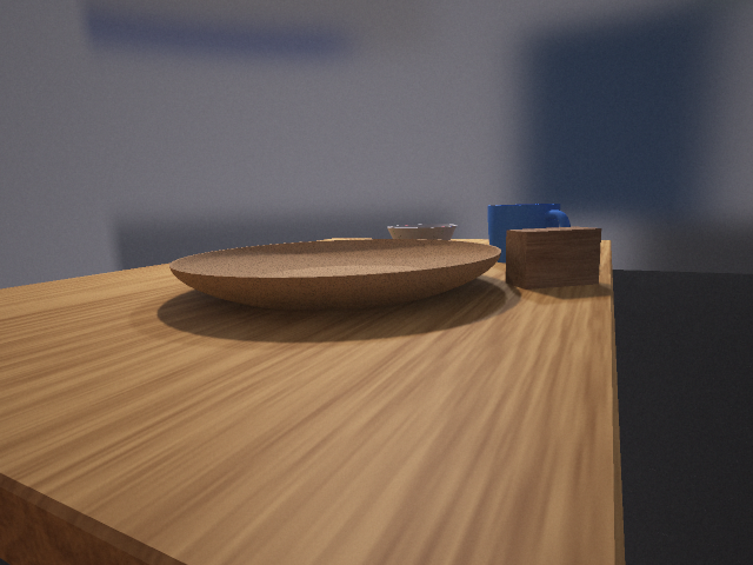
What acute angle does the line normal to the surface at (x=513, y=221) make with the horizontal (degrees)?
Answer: 2 deg.
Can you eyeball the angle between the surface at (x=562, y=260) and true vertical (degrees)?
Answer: 0 deg.
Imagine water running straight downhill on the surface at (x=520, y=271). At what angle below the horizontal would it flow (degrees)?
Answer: 90 deg.
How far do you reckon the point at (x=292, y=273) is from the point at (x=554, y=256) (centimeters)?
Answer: 25.2 cm.
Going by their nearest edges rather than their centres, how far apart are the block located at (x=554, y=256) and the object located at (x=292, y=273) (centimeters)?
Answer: 0.6 cm.
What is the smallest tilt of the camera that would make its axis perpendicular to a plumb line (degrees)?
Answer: 10 deg.
